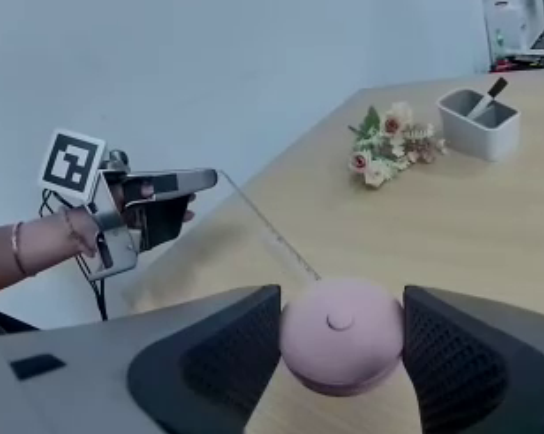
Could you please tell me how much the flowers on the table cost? I can't tell from the photo.
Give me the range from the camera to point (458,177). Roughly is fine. 341 millimeters
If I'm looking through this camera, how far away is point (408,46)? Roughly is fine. 1025 millimeters
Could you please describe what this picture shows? A wooden table with artificial-looking flowers and a pale rectangular container on it is seen from a gripper's camera, while a hand at the left operates another device with a black-and-white square marker.
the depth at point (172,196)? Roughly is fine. 309 millimeters
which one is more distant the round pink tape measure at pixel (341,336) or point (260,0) point (260,0)
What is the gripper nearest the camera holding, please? It is holding a round pink tape measure between its two dark fingers.
